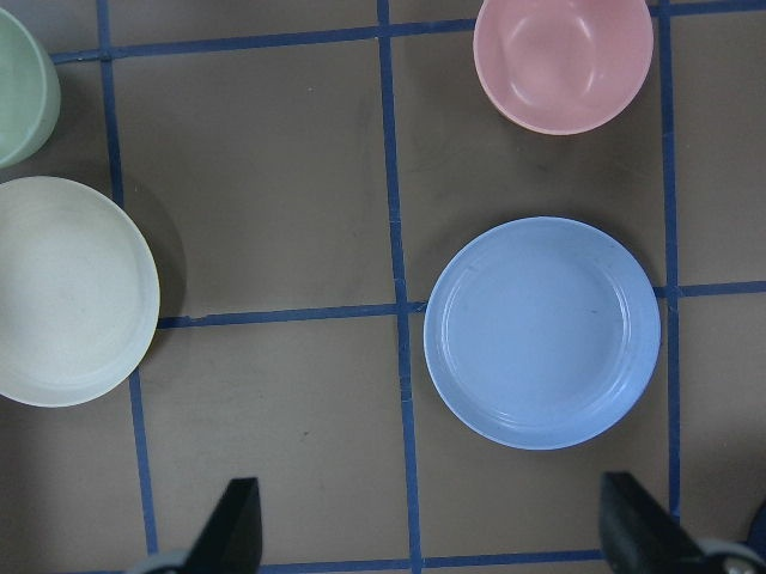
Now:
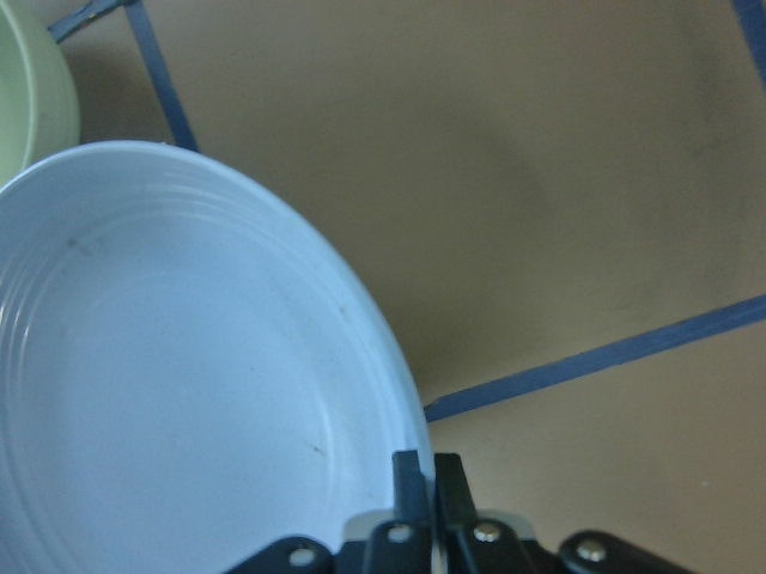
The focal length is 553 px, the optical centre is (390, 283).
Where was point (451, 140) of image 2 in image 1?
[249, 193]
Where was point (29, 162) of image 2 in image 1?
[30, 138]
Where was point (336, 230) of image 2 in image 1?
[180, 217]
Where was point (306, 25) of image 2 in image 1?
[195, 112]
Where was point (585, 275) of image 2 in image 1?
[292, 275]
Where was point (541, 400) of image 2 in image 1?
[256, 328]
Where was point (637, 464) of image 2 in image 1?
[290, 369]
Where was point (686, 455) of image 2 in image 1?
[313, 369]
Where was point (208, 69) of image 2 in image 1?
[137, 113]
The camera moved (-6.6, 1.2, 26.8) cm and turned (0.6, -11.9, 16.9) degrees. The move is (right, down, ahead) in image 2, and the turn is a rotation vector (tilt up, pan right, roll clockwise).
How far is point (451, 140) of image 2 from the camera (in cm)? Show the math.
Match in image 1: (249, 193)
Lens distortion: small
With the camera's turn undone = (249, 193) rotated by (-0.6, 11.9, -16.9) degrees = (347, 229)
Parallax in x = 347 - 451 = -104 px
Pixels from centre = 347 - 390 = -43 px
Depth = (focal length * move right - pixels from centre * move ahead) / parallax = (553 * (-6.6) - (-43) * 26.8) / (-104) = (-3649.8 - (-1152.4)) / (-104) = -2497.4 / (-104) = 24.0 cm
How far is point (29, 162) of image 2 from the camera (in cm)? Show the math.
Match in image 1: (30, 138)
Lens distortion: small
With the camera's turn undone = (30, 138) rotated by (-0.6, 11.9, -16.9) degrees = (153, 242)
Parallax in x = 153 - 29 = 124 px
Pixels from centre = 153 - 390 = -237 px
Depth = (focal length * move right - pixels from centre * move ahead) / parallax = (553 * (-6.6) - (-237) * 26.8) / 124 = (-3649.8 - (-6351.6)) / 124 = 2701.8 / 124 = 21.8 cm
